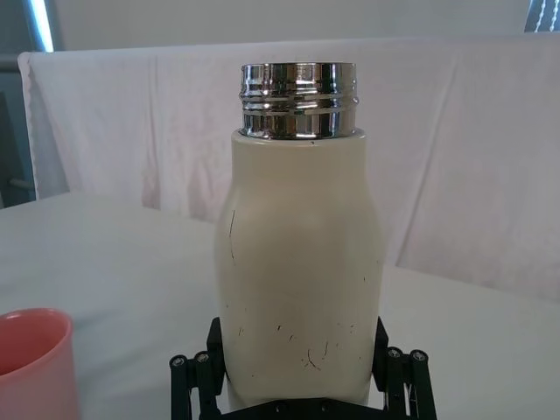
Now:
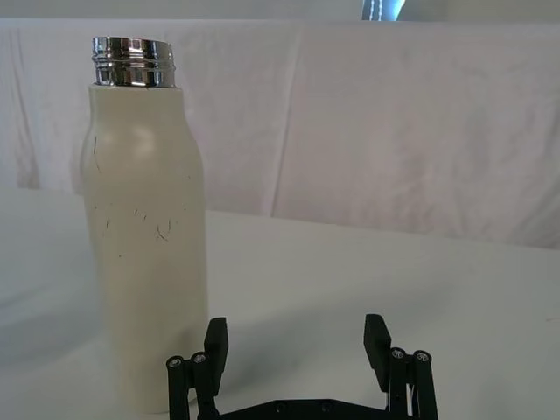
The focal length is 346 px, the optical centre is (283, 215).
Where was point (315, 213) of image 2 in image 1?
[453, 266]
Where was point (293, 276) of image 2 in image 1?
[448, 367]
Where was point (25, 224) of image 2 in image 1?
[148, 252]
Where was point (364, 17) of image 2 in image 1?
[528, 28]
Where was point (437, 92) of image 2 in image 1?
out of view
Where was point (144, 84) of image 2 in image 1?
moved
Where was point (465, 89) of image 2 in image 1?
out of view
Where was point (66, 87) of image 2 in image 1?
[192, 111]
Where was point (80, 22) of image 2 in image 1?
[212, 48]
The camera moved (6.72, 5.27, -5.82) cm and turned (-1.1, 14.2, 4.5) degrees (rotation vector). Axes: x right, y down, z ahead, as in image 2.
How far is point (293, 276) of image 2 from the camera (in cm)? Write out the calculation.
Same point in image 1: (448, 367)
Lens distortion: small
With the camera's turn undone = (448, 367) rotated by (1.1, -14.2, -4.5) degrees = (361, 338)
Disparity in x = 361 - 293 = 68 px
Pixels from centre = 361 - 283 = 78 px
Depth = (focal length × move right - pixels from centre × move ahead) / disparity = (346 × 6.72 - 78 × (-5.82)) / 68 = (2325.12 - (-453.96)) / 68 = 2779.08 / 68 = 40.9 cm
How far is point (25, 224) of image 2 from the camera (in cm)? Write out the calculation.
Same point in image 1: (148, 252)
Lens distortion: small
With the camera's turn undone = (148, 252) rotated by (1.1, -14.2, -4.5) degrees = (40, 266)
Disparity in y = 266 - 224 = 42 px
Pixels from centre = 266 - 215 = 51 px
Depth = (focal length × move down - pixels from centre × move ahead) / disparity = (346 × 5.27 - 51 × (-5.82)) / 42 = (1823.42 - (-296.82)) / 42 = 2120.24 / 42 = 50.5 cm
